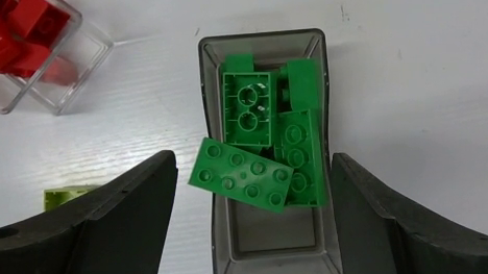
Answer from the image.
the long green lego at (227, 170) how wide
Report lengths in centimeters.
Probably around 3.0 centimeters.
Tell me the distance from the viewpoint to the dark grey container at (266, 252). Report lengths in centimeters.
I'd say 30.6 centimeters.
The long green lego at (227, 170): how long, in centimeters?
My estimate is 6.3 centimeters.
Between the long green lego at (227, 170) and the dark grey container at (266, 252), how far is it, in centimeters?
It comes to 8.7 centimeters.
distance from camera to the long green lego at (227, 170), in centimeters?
Around 25.9 centimeters.
